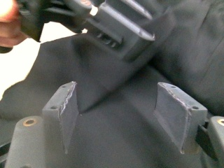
The range from the camera to the fabric @ 116,134 is 151 mm.
The range from the camera to the spot at 135,38 is 97 mm.
The range from the camera to the spot at 181,132 is 72 mm.
The range from the camera to the spot at 174,101 is 80 mm.
The range from the camera to the spot at 55,117 is 62 mm.
The range from the camera to the spot at 143,26 is 129 mm.
In the real scene, the fabric @ 116,134 and the spot at 135,38 are separated by 96 mm, point to point.
